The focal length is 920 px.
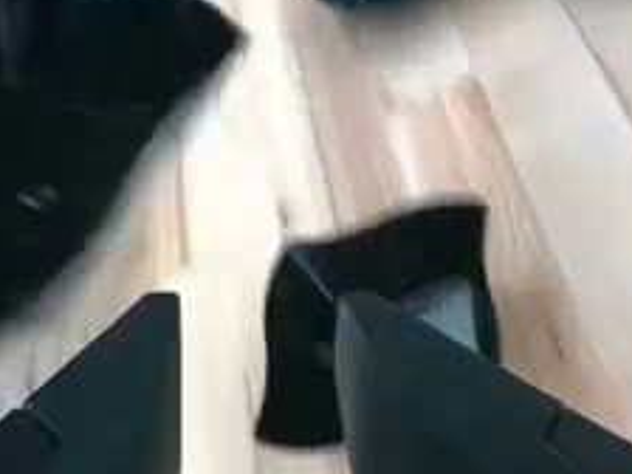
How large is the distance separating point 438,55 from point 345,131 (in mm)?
55

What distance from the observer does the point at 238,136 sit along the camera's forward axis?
0.477m

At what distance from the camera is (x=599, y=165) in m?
0.353

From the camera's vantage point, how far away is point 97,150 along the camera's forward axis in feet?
0.636

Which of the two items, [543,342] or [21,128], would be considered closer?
[21,128]

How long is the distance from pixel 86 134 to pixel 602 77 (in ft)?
0.804

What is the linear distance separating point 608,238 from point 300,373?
0.118 m

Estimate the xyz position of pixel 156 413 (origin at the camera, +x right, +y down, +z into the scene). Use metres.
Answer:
(-0.014, 0.015, 0.077)

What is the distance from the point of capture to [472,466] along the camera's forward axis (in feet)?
0.235

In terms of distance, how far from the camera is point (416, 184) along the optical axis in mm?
395

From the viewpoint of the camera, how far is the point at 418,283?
354 mm

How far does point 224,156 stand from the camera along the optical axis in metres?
0.474

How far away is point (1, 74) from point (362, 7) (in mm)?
292

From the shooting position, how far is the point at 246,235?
43.4 cm

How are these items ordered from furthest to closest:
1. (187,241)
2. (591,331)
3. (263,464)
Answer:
(187,241)
(263,464)
(591,331)

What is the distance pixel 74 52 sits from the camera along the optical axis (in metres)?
0.195

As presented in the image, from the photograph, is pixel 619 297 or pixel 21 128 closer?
pixel 21 128

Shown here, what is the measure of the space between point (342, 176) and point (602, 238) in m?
0.124

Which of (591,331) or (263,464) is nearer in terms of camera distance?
(591,331)

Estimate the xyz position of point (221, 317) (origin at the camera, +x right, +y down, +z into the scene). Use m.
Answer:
(-0.044, 0.036, 0.412)

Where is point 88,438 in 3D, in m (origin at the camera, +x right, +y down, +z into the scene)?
(-0.017, 0.015, 0.068)

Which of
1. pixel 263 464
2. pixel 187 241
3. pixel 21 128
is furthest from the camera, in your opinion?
pixel 187 241

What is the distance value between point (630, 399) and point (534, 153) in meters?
0.108
